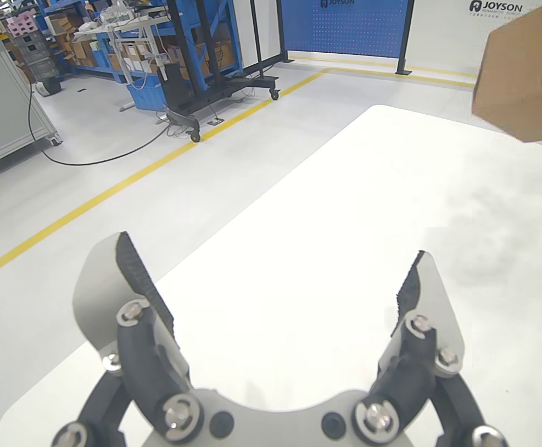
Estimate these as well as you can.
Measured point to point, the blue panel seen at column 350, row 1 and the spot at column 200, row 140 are 2.17 m apart.
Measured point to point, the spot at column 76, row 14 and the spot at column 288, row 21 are 3.08 m apart.
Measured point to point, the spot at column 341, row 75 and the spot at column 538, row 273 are 3.13 m apart.
